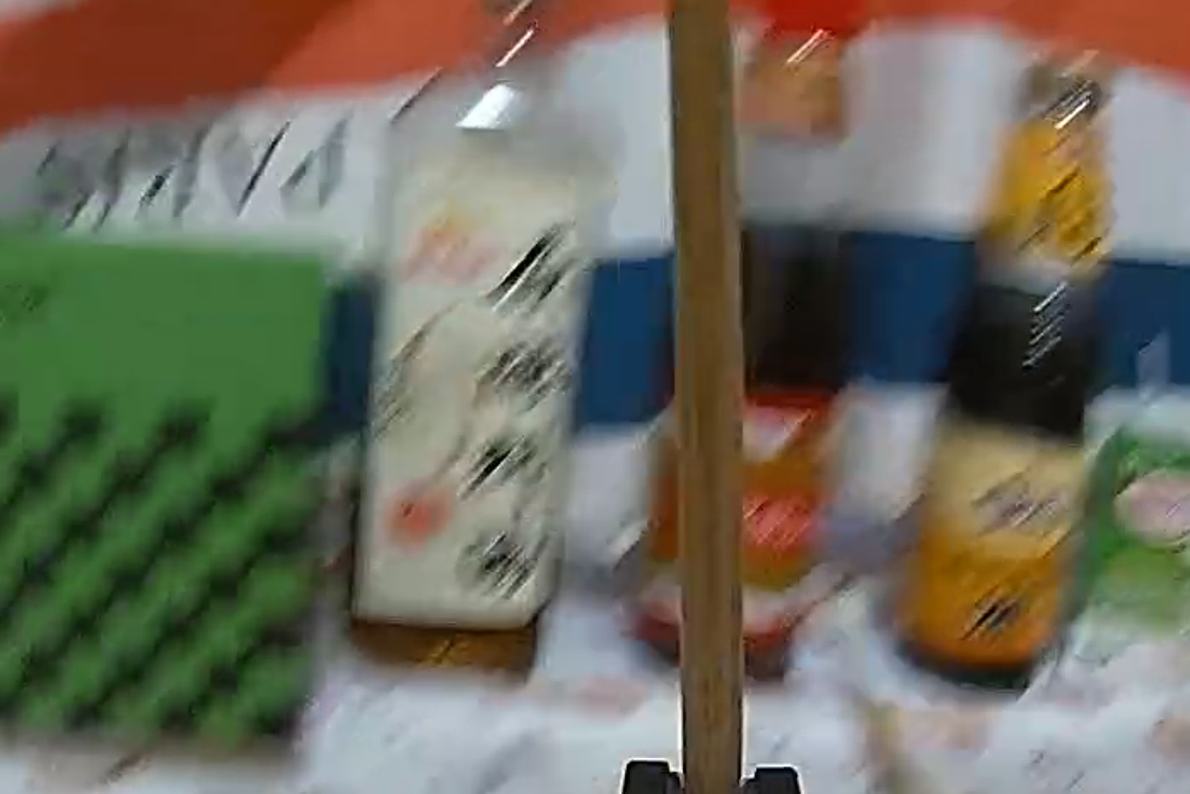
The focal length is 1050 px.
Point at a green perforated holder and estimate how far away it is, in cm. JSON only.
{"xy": [36, 477], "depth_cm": 22.8}
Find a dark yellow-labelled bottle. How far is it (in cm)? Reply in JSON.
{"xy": [1020, 407], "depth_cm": 36.6}
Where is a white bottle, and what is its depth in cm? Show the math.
Position in the image: (470, 374)
Opposite edges: (382, 274), (586, 294)
Apparent span = √((586 − 382)² + (294 − 274)²) = 205 px
Real span ≈ 6.3 cm
Distance from the camera = focal length × real span / apparent span = 1050 × 6.3 / 205 = 32.3 cm
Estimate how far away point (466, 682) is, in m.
0.330
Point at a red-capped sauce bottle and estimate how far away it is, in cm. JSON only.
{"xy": [789, 338], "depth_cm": 34.8}
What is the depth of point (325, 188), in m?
0.364
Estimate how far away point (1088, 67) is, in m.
0.351
